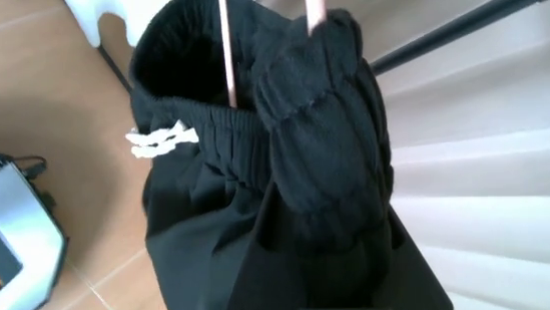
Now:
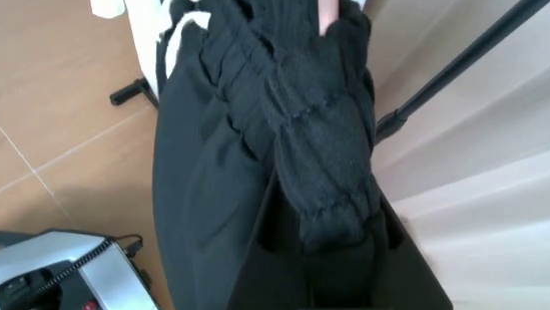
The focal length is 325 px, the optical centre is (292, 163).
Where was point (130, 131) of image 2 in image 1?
[36, 33]
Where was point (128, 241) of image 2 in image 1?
[29, 163]
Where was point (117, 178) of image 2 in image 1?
[17, 85]
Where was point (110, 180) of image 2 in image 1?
[8, 86]
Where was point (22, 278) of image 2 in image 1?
out of view
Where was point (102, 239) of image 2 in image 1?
out of view
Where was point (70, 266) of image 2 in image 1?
out of view
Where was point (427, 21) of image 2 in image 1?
out of view
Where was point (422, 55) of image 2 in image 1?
[364, 29]
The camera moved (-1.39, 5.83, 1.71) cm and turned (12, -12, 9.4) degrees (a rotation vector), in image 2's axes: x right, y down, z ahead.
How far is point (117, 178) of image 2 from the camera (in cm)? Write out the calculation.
Same point in image 1: (17, 85)
Lens distortion: small
With the camera's turn undone = (17, 85) rotated by (-12, 12, -9.4) degrees = (118, 194)
Parallax in y = 194 - 178 = 16 px
Pixels from centre = 194 - 163 = 31 px
Depth = (focal length * move down - pixels from centre * move ahead) / parallax = (325 * 5.83 - 31 * 1.71) / 16 = (1894.75 - 53.01) / 16 = 1841.74 / 16 = 115.1 cm
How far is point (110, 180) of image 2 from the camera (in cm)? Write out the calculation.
Same point in image 1: (8, 86)
Lens distortion: small
With the camera's turn undone = (8, 86) rotated by (-12, 12, -9.4) degrees = (111, 196)
Parallax in y = 196 - 180 = 16 px
Pixels from centre = 196 - 163 = 33 px
Depth = (focal length * move down - pixels from centre * move ahead) / parallax = (325 * 5.83 - 33 * 1.71) / 16 = (1894.75 - 56.43) / 16 = 1838.32 / 16 = 114.9 cm
